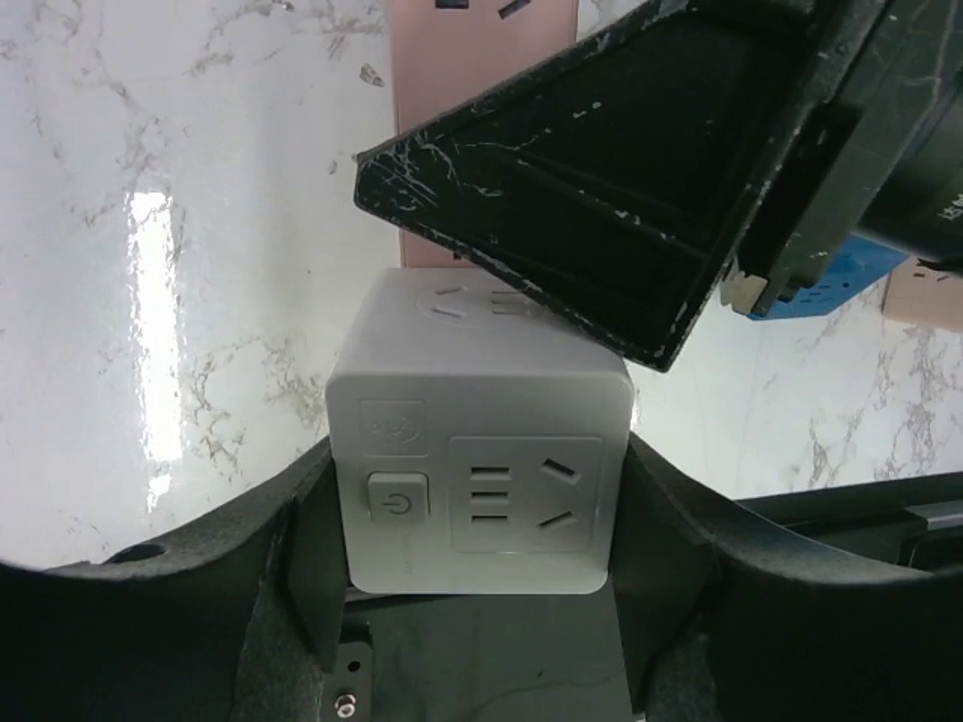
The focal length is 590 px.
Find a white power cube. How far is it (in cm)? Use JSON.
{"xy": [479, 414], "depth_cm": 11.0}
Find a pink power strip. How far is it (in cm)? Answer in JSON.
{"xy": [456, 48], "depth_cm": 13.6}
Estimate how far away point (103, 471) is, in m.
0.243
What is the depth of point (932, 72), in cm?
8.7
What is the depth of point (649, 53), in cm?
9.7
